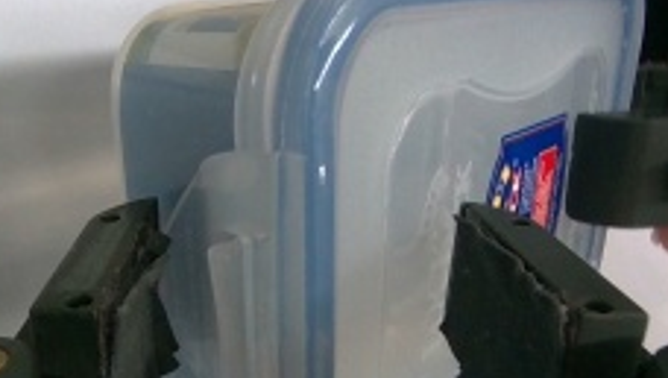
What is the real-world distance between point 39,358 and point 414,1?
69 millimetres

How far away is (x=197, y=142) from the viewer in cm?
9.5

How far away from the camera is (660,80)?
7.49 inches

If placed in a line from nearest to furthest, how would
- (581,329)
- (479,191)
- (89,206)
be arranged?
(581,329) < (479,191) < (89,206)

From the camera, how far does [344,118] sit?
86 mm

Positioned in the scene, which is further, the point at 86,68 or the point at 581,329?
the point at 86,68

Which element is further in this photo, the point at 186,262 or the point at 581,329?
the point at 186,262

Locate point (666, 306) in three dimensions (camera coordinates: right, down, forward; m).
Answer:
(0.181, 0.065, 0.372)

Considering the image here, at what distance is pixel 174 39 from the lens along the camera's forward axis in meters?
0.10

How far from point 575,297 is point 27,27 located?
0.15 metres

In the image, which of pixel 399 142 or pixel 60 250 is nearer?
pixel 399 142

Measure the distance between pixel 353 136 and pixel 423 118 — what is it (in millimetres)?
19

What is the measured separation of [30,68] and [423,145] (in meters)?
0.11

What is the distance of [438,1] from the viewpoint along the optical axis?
0.10 metres

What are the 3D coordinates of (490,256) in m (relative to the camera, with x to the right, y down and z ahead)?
(0.022, 0.010, 0.093)

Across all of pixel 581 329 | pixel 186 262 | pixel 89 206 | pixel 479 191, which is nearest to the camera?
pixel 581 329

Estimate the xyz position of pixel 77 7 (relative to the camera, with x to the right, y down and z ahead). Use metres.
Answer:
(-0.075, -0.053, 0.179)

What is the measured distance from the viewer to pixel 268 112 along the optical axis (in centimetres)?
8.0

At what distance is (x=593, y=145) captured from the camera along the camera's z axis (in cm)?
12.4

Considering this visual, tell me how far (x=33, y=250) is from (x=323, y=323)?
9.1 centimetres

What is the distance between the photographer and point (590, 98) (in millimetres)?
173

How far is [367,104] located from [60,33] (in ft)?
0.39

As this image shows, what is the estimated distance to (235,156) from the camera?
8.3 cm
